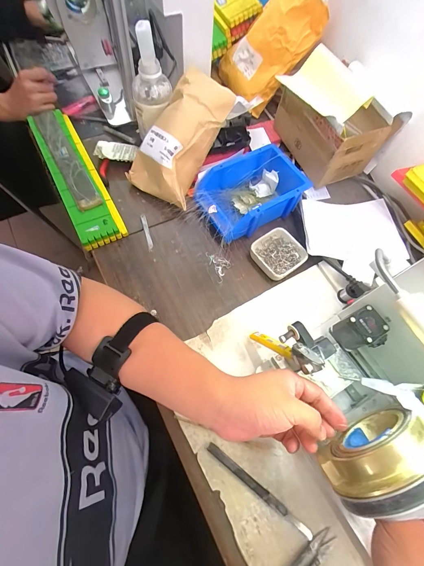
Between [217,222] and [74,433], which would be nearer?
[74,433]

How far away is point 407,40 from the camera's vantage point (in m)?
0.46

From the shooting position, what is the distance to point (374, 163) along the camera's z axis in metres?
0.59

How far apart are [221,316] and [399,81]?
50.8 centimetres

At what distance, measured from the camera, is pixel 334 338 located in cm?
41.4

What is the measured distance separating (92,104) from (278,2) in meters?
0.45

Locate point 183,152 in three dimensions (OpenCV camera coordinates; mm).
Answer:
(-51, -236, 514)

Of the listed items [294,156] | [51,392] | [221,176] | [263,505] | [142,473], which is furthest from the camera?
[294,156]

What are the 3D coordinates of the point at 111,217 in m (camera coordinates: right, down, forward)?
(-0.180, -0.117, 0.508)

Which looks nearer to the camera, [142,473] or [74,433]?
[74,433]

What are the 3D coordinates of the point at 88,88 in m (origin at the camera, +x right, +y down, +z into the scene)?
(-0.303, -0.474, 0.691)

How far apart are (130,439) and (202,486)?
12.2cm

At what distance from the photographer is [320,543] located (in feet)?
1.17

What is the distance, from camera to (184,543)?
389 millimetres

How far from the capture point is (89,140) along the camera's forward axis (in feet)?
2.04

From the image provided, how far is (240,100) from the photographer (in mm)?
520

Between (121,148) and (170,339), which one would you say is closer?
(170,339)

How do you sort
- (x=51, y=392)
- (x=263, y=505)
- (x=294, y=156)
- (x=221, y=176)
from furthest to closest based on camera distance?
(x=294, y=156), (x=221, y=176), (x=263, y=505), (x=51, y=392)

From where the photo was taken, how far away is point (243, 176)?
54.5 centimetres

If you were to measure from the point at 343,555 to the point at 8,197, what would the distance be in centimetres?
98.2

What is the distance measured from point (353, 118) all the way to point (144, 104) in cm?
38.8

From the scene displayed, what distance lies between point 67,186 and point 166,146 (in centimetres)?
20.1

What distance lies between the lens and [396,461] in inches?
9.19
